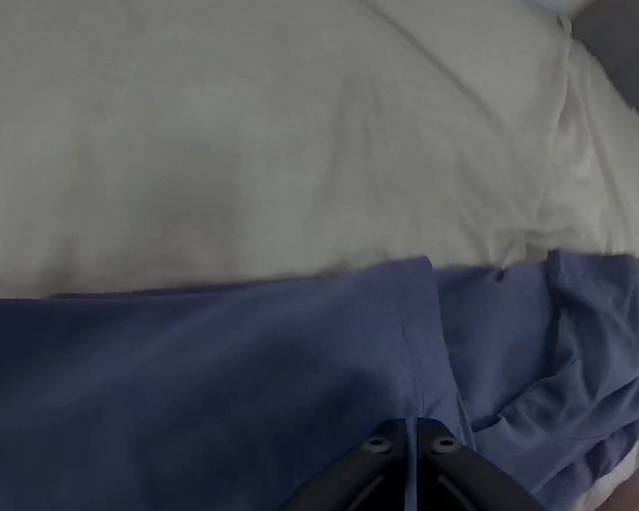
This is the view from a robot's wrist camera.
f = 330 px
How far is the spot at pixel (x=126, y=136) located from the spot at pixel (x=544, y=5)?
[A] 1.372 metres
[B] 2.595 metres
A
Say which is nearer to the lens: the spot at pixel (x=471, y=140) or the spot at pixel (x=126, y=136).
[A] the spot at pixel (x=126, y=136)
[B] the spot at pixel (x=471, y=140)
A
which one closer to camera, the spot at pixel (x=144, y=343) or the spot at pixel (x=271, y=221)?
[A] the spot at pixel (x=144, y=343)
[B] the spot at pixel (x=271, y=221)
A
Which is at a greater distance from the camera, the spot at pixel (x=544, y=5) or the spot at pixel (x=333, y=277)?
[A] the spot at pixel (x=544, y=5)
[B] the spot at pixel (x=333, y=277)
A
Measure how far the spot at pixel (x=471, y=140) and the spot at pixel (x=163, y=265) are from each other.
[A] 0.219 metres
[B] 0.140 metres
A
Give me the depth of the spot at pixel (x=163, y=265).
[A] 0.266 metres
[B] 0.061 metres
[C] 0.127 metres
C
Roughly how far is the spot at pixel (x=271, y=221) from the spot at pixel (x=144, y=343) in the actual scene?
[A] 0.074 metres
[B] 0.124 metres
[C] 0.044 metres
A
